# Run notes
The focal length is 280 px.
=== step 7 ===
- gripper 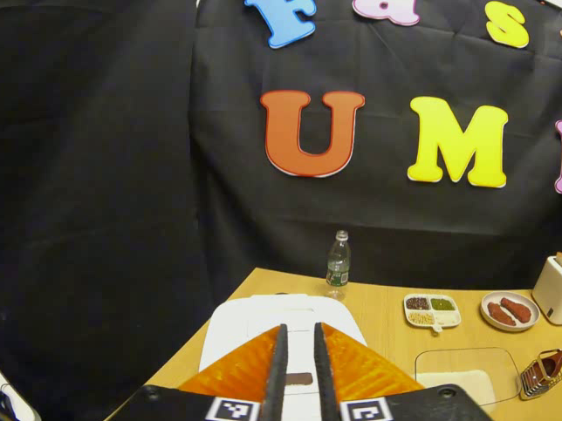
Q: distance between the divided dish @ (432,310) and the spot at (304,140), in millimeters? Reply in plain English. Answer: About 630 mm apart.
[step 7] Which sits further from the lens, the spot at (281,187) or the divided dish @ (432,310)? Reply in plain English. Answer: The spot at (281,187) is further away.
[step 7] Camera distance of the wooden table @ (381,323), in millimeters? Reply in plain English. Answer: Maybe 558 mm.
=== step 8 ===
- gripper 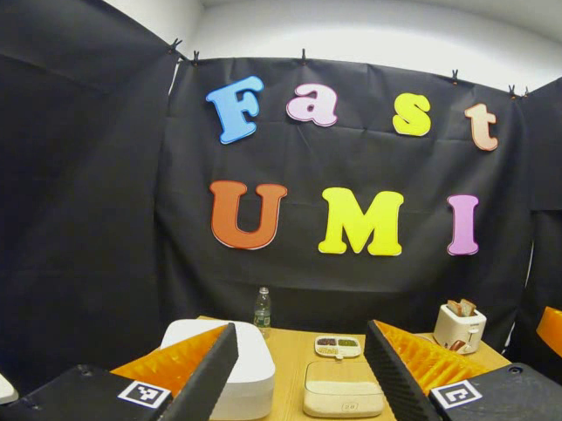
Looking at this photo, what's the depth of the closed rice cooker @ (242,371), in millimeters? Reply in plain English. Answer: Around 399 mm.
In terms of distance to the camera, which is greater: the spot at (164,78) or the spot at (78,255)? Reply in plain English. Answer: the spot at (164,78)
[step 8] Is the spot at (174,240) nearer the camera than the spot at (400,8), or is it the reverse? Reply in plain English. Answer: Should be the spot at (174,240).
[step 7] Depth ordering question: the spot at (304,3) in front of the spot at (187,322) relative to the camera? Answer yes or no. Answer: Yes
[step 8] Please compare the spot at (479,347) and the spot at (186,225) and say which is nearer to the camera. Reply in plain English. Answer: It looks like the spot at (479,347) is nearer.
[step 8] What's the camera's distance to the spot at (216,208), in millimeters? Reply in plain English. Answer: I'd say 1076 mm.
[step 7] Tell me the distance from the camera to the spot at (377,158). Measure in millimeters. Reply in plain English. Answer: 730 mm from the camera.
